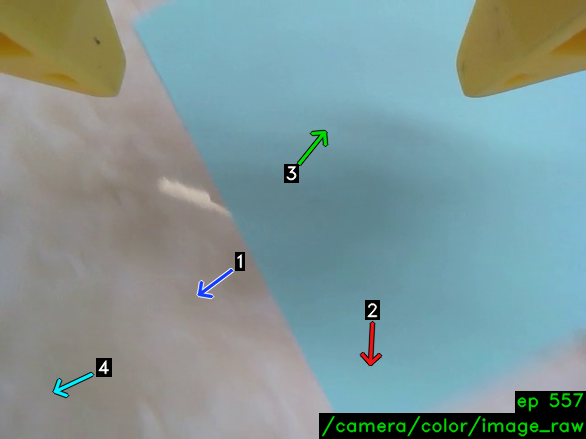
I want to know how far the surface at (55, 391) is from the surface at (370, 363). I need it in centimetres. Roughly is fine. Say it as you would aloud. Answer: Twelve centimetres.
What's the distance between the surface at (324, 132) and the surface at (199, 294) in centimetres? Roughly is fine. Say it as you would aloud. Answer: Eight centimetres.
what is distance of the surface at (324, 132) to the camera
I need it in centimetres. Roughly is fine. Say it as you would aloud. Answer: Fourteen centimetres.
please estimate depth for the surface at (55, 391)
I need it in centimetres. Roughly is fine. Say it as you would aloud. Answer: Fourteen centimetres.
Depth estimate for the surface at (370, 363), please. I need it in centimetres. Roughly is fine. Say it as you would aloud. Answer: Thirteen centimetres.
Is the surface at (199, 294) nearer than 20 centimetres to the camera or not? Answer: Yes.
